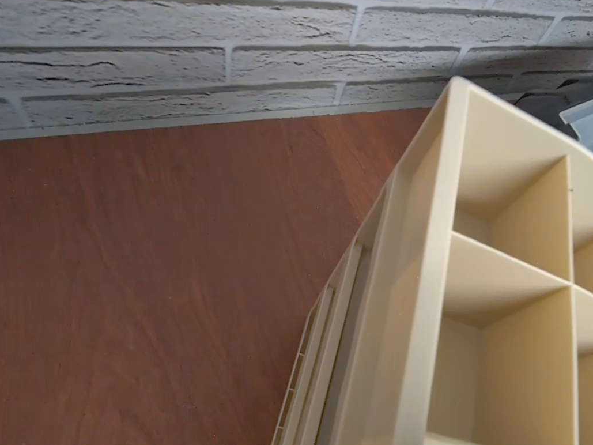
1. How far back from the lens is the point at (x=108, y=300) (m)?
approx. 0.371 metres
2. Tell me the distance from the camera to the point at (x=131, y=234). I need it in m.
approx. 0.400 metres
3. Distance from camera: which is greater, the point at (x=339, y=78) or the point at (x=520, y=188)?
the point at (x=339, y=78)
4. Please compare the point at (x=552, y=177) and the point at (x=446, y=144) and say which is nearer to the camera.
the point at (x=446, y=144)
5. distance from camera to the point at (x=201, y=443) (m)?
approx. 0.325 metres
6. Calculate the distance from the point at (x=131, y=234) to the point at (x=552, y=177). I need it in m.
approx. 0.356 metres
7. Give me the direct distance from the point at (x=520, y=188) to the point at (x=339, y=78). I need it in m.
approx. 0.349 metres
